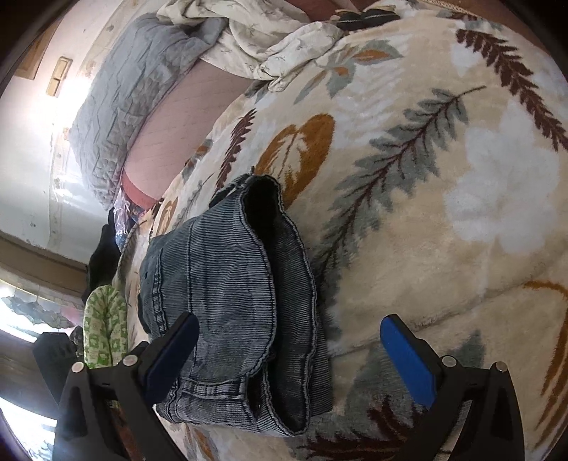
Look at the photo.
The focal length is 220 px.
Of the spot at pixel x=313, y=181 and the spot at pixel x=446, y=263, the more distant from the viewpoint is the spot at pixel x=313, y=181.
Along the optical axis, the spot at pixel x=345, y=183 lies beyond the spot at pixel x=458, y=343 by 8.5 centimetres.
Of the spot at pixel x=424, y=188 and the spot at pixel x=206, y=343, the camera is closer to the spot at pixel x=424, y=188.
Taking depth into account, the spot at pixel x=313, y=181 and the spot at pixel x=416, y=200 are 9.6 centimetres apart.
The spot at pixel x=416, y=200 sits 12.2 centimetres from the camera.
